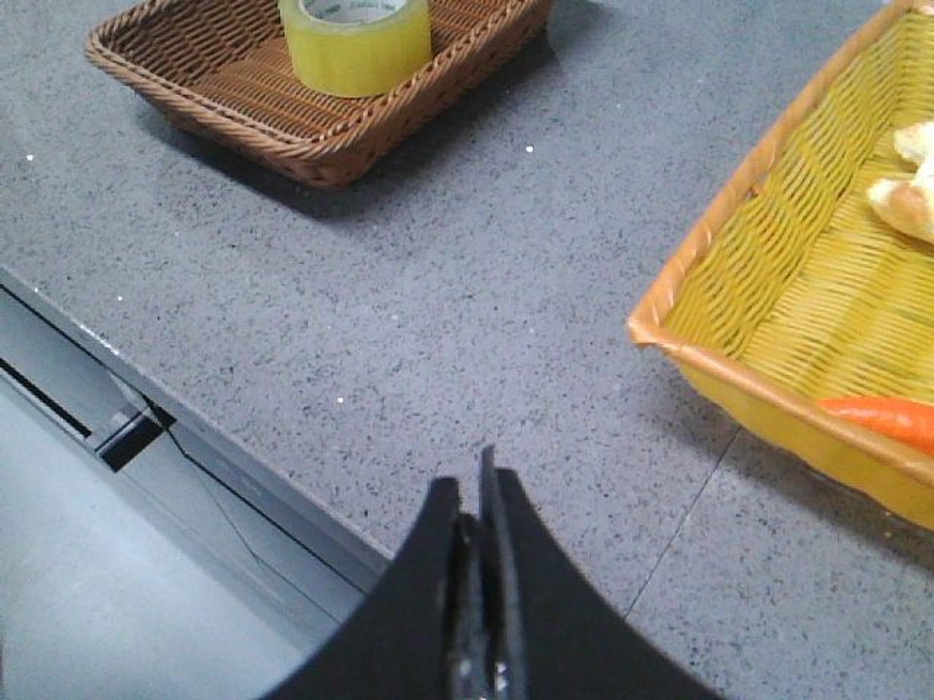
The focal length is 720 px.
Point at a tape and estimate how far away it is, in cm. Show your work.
Pixel: (352, 47)
Endpoints: (289, 48), (429, 48)
Apparent size = 429 - 289 = 140 px
Real size ≈ 10.2 cm
Depth = focal length * real size / apparent size = 720 * 10.2 / 140 = 52.5 cm
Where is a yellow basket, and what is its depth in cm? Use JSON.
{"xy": [793, 302], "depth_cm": 39.1}
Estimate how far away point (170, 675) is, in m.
1.09
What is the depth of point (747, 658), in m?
0.29
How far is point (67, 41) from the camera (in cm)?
63.8
